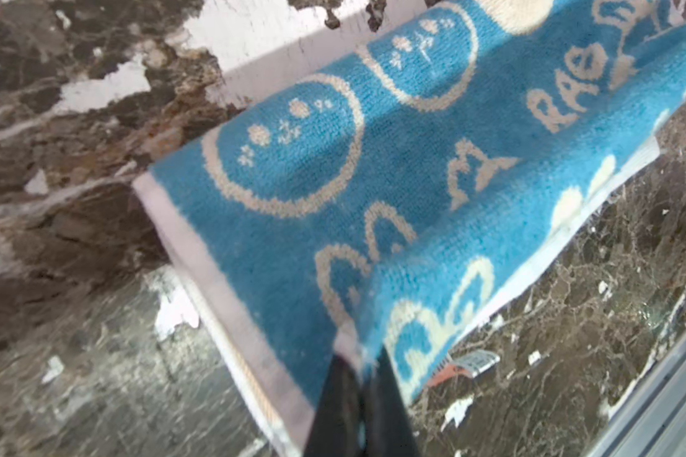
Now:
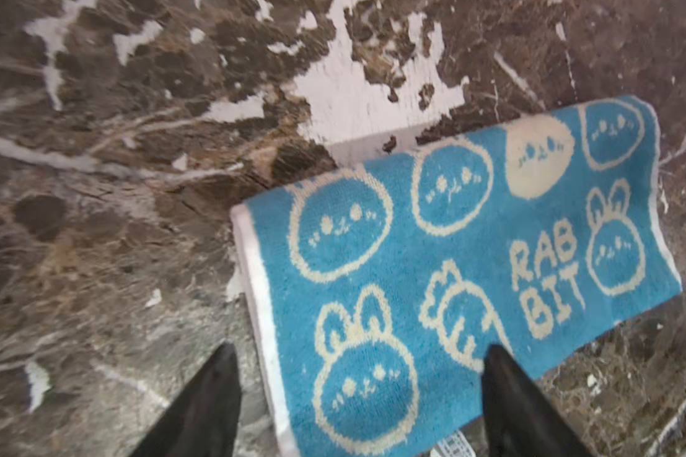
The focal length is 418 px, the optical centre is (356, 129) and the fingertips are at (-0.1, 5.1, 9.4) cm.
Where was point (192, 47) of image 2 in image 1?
[4, 9]
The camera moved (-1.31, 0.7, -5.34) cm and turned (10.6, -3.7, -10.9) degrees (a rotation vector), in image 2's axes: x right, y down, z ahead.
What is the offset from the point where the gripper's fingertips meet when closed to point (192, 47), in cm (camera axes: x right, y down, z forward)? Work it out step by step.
In image 1: (4, 9)
Lens distortion: small
With the camera's turn undone = (4, 9) rotated by (-10.6, 3.7, 10.9) degrees = (81, 37)
Parallax in x = 81 - 192 = -111 px
Pixels from centre = 81 - 356 = -275 px
Depth = (focal length * move right - pixels from centre * move ahead) / parallax = (418 * (-1.31) - (-275) * (-5.34)) / (-111) = (-547.58 - 1468.5) / (-111) = -2016.08 / (-111) = 18.2 cm
Right of the camera ≈ -7.1 cm
Down from the camera ≈ -3.3 cm
From the fingertips = (right, down, depth) - fingertips = (-7.1, -3.3, 18.2) - (-0.1, 5.1, 9.4) = (-7.0, -8.4, 8.8) cm
Would closing now pinch that exact spot? no
